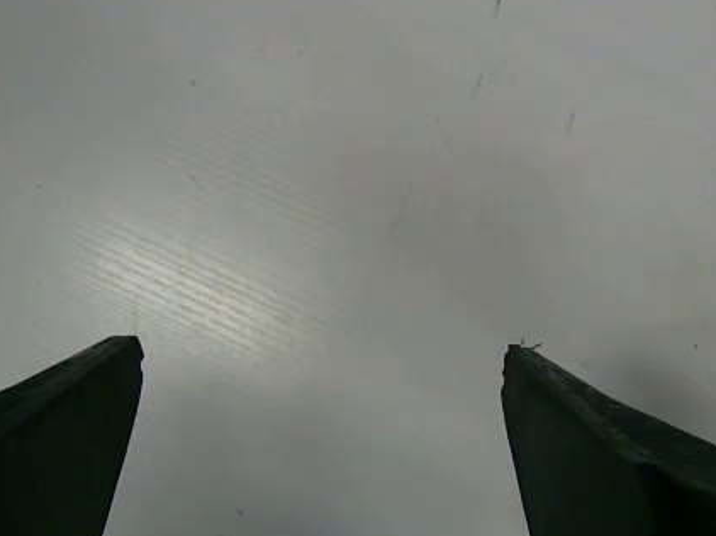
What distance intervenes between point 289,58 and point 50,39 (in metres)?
0.133

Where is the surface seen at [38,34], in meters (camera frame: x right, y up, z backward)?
(-0.177, 0.129, -0.366)

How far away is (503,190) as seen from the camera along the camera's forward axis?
1.335 feet

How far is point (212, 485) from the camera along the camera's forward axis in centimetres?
35.0

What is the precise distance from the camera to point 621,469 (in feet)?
0.275

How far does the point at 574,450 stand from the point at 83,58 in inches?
14.02

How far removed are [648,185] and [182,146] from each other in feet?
0.949

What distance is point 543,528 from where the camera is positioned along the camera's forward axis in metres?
0.116

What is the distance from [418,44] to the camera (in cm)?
41.0

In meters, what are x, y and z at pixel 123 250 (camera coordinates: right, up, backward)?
(-0.127, 0.010, -0.358)

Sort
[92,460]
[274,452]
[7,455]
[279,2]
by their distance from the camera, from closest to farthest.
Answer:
[7,455], [92,460], [274,452], [279,2]

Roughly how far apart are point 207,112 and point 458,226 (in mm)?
160

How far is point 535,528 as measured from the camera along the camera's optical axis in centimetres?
12.2

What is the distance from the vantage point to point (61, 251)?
352mm

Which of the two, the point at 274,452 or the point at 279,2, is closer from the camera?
the point at 274,452

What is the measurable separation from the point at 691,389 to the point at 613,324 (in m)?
0.065

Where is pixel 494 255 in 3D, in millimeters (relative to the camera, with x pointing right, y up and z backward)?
(81, 7, -400)

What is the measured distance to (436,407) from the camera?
0.380 meters

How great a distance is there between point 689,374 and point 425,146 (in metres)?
0.216

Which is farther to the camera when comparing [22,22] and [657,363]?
[657,363]

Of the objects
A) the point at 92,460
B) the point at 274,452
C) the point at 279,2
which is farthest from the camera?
the point at 279,2

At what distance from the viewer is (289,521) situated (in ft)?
1.164

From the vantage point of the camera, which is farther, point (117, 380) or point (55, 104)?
point (55, 104)
